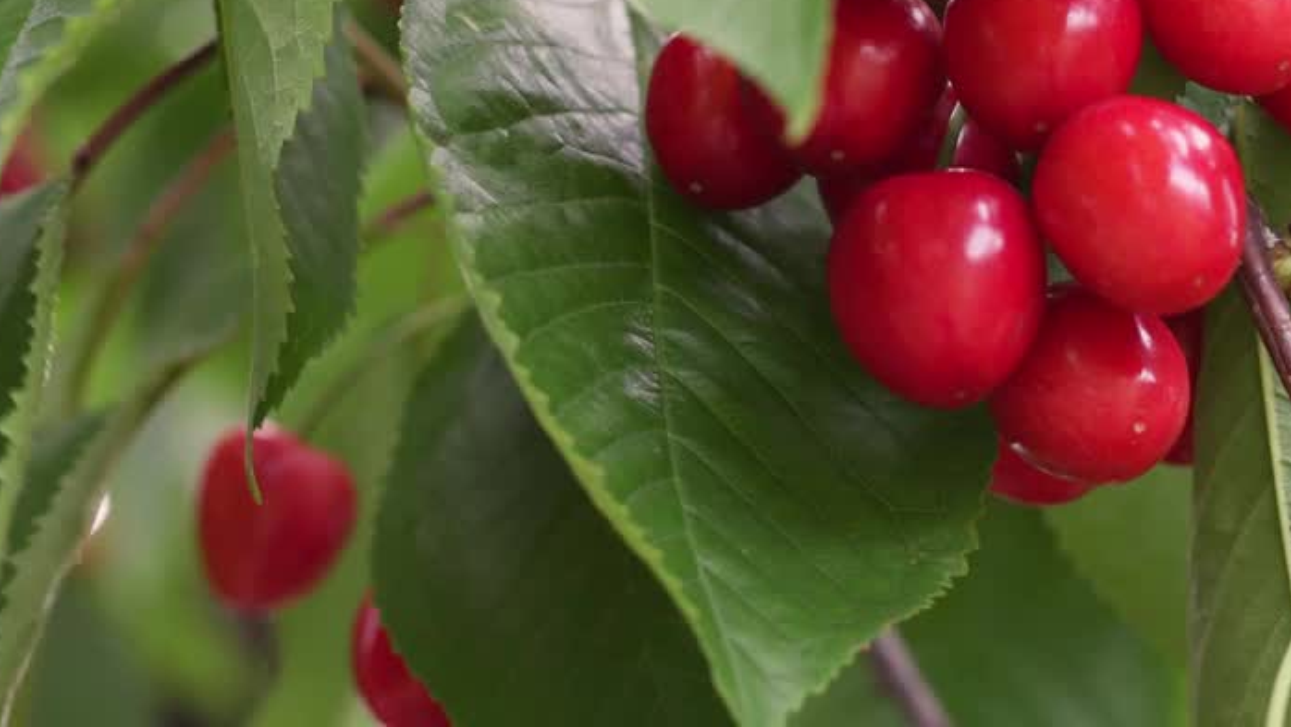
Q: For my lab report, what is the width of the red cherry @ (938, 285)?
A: Close to 21mm.
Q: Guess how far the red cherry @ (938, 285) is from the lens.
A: That's 272mm.
